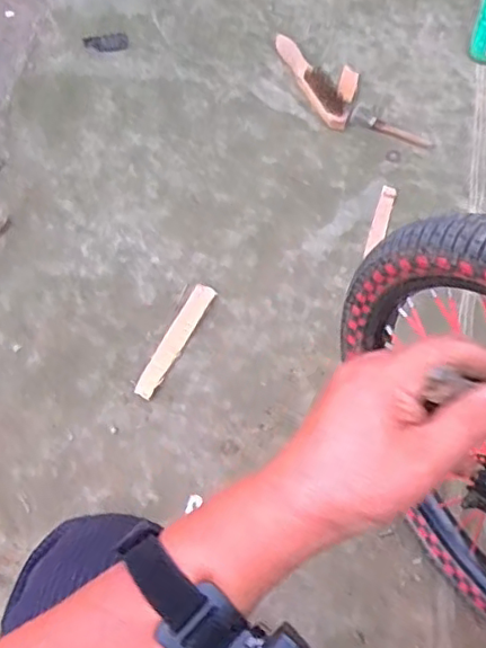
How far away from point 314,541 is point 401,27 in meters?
1.174

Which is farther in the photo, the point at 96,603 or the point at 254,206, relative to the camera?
the point at 254,206

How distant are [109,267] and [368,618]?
2.088 ft

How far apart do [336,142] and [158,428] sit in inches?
22.35

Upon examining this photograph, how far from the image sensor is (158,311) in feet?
3.297

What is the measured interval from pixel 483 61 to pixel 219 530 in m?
1.106

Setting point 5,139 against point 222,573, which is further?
point 5,139

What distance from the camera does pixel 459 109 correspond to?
1171 millimetres

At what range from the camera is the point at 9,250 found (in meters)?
1.074

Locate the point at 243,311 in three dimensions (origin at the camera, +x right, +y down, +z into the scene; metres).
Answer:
(-0.001, -0.018, 1.006)

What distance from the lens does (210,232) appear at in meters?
1.059

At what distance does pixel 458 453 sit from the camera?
311mm

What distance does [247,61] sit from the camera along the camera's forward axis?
123.0 cm

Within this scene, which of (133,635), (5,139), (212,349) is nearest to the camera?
(133,635)

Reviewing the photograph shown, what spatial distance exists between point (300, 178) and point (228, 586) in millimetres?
878

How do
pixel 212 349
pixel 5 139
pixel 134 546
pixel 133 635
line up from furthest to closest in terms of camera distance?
pixel 5 139, pixel 212 349, pixel 134 546, pixel 133 635

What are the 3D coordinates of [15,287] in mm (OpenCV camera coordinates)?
(-362, -56, 1030)

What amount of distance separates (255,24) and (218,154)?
1.020 ft

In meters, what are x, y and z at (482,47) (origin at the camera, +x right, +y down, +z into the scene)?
(0.407, -0.468, 1.167)

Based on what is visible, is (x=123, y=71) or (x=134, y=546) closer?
(x=134, y=546)

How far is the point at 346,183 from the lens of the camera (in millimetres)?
1090

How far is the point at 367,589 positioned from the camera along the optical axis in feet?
2.595

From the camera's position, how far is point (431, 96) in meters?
1.181
